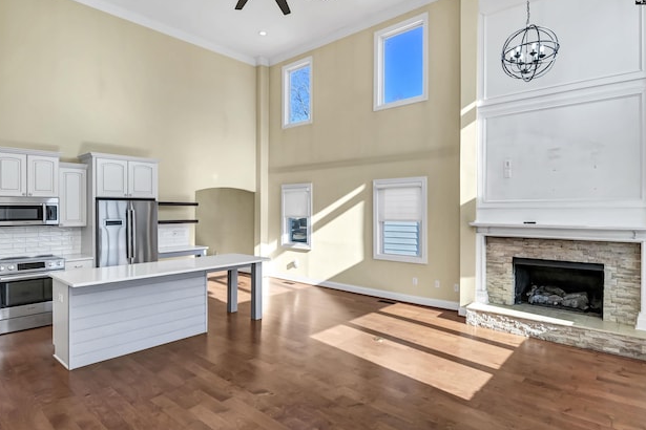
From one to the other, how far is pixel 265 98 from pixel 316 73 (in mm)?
1519

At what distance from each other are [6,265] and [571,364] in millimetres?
6488

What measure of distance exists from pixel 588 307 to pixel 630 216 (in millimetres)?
1302

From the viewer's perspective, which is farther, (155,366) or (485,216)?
(485,216)

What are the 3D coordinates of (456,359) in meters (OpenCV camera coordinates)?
(1.38, 1.49, 3.98)

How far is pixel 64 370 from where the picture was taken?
366cm

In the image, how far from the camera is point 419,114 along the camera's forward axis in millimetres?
6290

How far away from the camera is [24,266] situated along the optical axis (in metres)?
4.85

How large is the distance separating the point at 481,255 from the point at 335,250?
9.33 ft

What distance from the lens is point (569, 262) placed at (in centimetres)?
483

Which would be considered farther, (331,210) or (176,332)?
(331,210)

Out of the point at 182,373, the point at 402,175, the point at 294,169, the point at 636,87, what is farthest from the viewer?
the point at 294,169

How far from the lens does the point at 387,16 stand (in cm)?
667

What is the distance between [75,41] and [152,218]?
3.06 m

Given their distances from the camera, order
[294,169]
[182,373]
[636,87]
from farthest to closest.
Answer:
[294,169] > [636,87] > [182,373]

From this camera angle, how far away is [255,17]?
686 centimetres

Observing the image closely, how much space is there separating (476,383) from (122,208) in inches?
213

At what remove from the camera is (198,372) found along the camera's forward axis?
3.62m

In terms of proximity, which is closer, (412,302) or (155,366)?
(155,366)

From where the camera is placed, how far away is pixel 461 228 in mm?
5587

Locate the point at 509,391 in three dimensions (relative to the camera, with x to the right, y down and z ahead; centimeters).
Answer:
(159, 150, 326)

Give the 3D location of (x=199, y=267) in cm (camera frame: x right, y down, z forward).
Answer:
(-145, 62, 449)

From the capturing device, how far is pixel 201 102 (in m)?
7.82
